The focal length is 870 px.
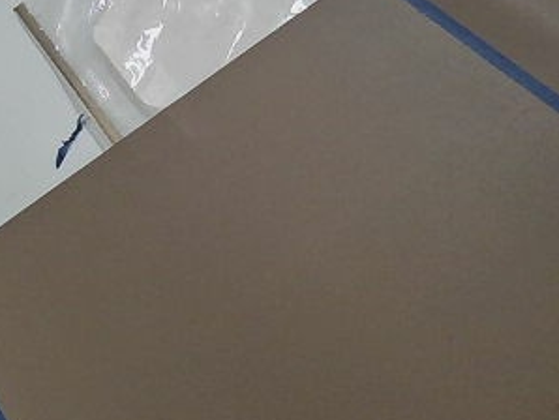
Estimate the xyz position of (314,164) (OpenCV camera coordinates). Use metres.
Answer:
(0.023, -0.031, 0.585)

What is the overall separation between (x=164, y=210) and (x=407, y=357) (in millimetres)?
188

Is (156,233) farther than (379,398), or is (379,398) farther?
(156,233)

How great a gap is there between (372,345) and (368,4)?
0.263 metres

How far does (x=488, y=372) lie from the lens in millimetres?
500

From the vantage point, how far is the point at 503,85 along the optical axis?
1.948 feet

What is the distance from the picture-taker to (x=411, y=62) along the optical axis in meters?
0.614

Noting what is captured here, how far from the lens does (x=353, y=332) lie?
0.523 m

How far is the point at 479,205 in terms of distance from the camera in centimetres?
55.3

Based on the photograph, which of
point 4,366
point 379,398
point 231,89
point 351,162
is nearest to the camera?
point 379,398

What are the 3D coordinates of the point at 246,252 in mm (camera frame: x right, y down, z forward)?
(-21, 27, 559)

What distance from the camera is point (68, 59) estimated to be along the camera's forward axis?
31.59 inches

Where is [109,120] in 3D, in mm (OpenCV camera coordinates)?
(-149, -78, 758)

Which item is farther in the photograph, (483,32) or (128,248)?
(483,32)

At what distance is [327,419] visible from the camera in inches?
19.66

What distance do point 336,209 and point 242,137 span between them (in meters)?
0.088

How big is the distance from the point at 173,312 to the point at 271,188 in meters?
0.105

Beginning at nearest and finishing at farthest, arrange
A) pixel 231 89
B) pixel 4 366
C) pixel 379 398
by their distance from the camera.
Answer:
1. pixel 379 398
2. pixel 4 366
3. pixel 231 89

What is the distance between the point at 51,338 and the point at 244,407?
0.443 feet

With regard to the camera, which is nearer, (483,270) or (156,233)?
(483,270)

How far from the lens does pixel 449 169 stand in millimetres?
569

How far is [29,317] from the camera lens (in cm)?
55.8

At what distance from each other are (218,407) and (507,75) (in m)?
0.291
